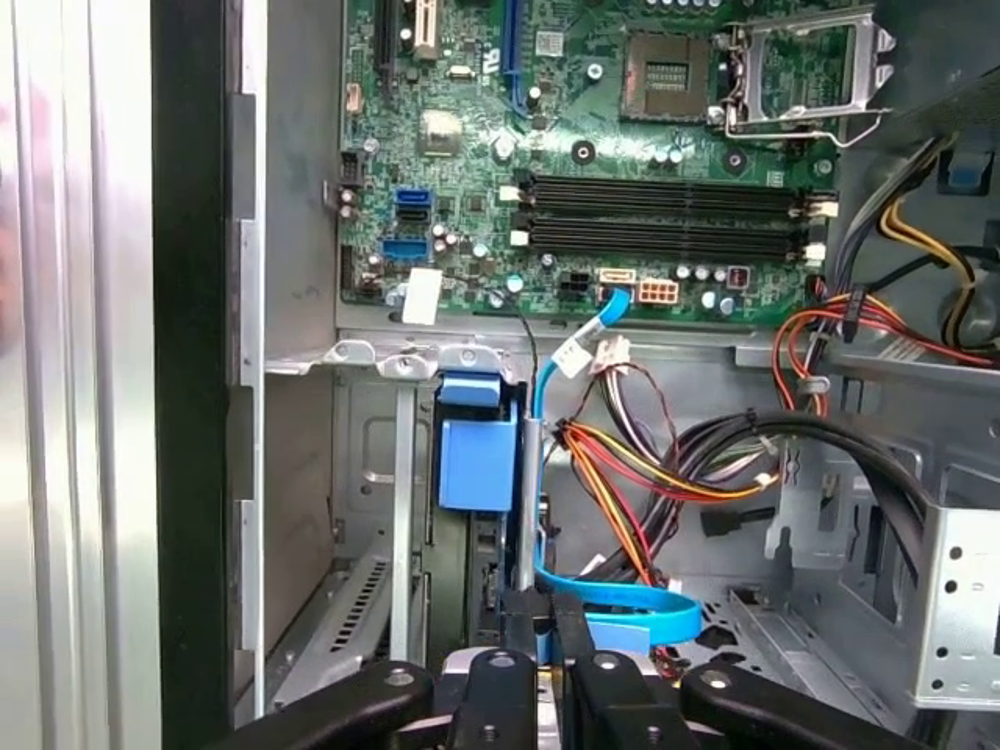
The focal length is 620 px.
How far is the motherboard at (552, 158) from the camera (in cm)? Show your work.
Actual span: about 24.7 cm
Edges: (340, 156), (835, 163)
Span in the image = sqrt((835 - 340)^2 + (163 - 156)^2) = 495 px
Depth = focal length * actual span / span in the image = 620 * 24.7 / 495 = 30.9 cm
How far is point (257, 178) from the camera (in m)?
0.165
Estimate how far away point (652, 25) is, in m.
0.303
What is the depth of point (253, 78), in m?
0.162
